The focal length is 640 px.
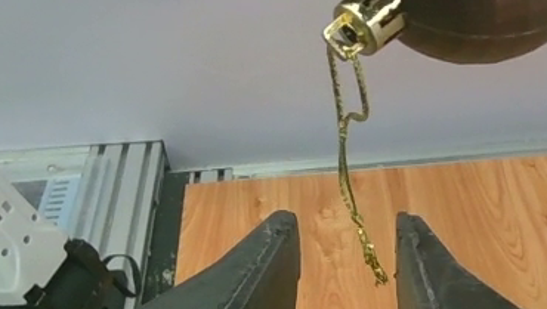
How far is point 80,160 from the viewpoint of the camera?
0.84 m

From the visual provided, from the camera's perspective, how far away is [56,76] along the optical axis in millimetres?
791

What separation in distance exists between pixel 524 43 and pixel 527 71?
2.445 ft

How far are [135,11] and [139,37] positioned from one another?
3.4 cm

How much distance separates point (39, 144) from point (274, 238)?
79.4 cm

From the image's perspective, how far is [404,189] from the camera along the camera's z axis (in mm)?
756

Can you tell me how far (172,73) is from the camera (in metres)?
0.79

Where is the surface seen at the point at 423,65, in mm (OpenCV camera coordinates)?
(189, -111, 777)

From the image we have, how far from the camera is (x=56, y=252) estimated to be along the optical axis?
531mm

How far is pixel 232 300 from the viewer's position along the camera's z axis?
94 mm

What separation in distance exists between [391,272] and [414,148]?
24.2 cm

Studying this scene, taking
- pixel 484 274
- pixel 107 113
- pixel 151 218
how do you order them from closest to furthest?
1. pixel 484 274
2. pixel 151 218
3. pixel 107 113

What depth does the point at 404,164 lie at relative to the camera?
32.15 inches

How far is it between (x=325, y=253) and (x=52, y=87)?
38.3 centimetres

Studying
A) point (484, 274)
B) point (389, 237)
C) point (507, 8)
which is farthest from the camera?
point (389, 237)

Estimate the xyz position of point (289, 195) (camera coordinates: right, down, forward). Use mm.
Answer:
(21, 50, 770)

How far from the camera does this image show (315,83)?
0.80 m

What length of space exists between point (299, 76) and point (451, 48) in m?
0.69

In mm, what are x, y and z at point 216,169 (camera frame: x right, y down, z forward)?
(-71, 19, 856)

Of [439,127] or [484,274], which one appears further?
[439,127]

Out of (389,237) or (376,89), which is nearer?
(389,237)

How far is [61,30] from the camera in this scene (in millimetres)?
747

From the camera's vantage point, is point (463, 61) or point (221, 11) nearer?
point (463, 61)
